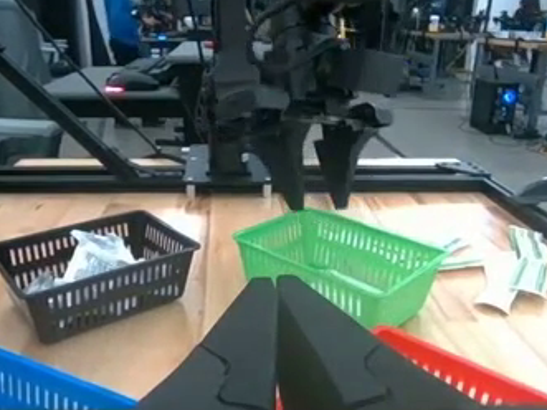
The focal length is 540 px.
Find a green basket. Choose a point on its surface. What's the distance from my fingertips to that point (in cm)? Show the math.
Where the fingertips would meet: pixel (282, 297), depth ≈ 10.9 cm
Green basket: pixel (366, 266), depth ≈ 50.1 cm
Forward = object depth - fingertip depth = 50.1 - 10.9 = 39.2 cm
Right of the fingertips ≈ 11.6 cm
Down from the fingertips ≈ 3.8 cm
Total distance = √(forward² + right² + down²) = √(39.2² + 11.6² + 3.8²) = 41.1 cm
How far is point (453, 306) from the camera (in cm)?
47.7
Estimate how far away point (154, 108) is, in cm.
128.3
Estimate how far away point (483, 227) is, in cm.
65.4
